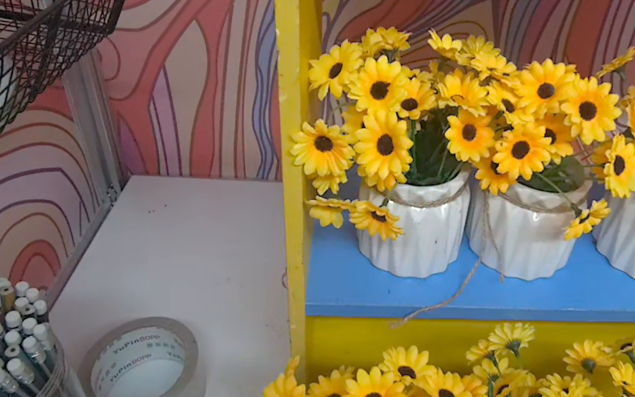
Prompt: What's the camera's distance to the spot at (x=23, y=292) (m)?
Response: About 0.343 metres.

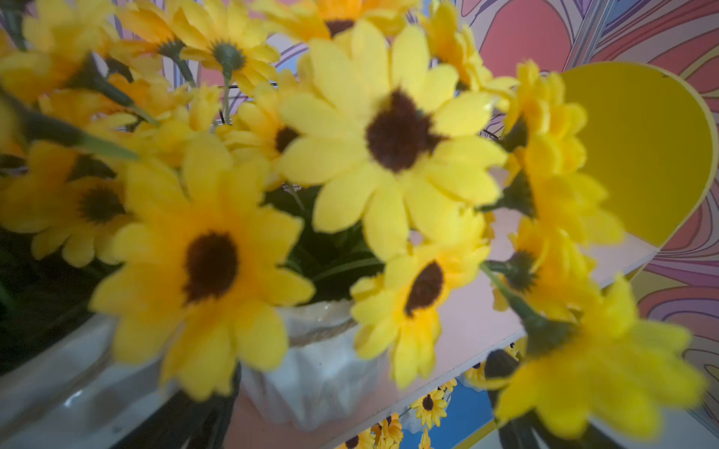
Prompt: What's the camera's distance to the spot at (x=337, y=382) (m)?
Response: About 0.097 metres.

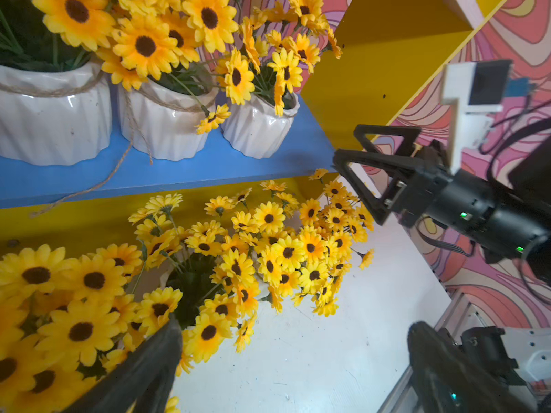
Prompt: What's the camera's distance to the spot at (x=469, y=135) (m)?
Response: About 0.195 metres.

